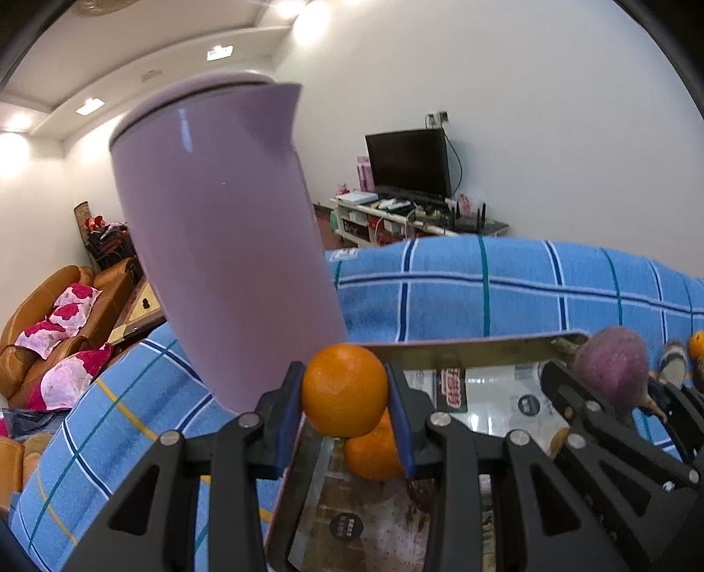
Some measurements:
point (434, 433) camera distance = 0.07 m
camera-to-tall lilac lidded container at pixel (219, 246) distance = 0.12 m
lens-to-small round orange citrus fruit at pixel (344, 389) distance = 0.10 m
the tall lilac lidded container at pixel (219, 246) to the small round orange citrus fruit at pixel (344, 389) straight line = 0.09 m
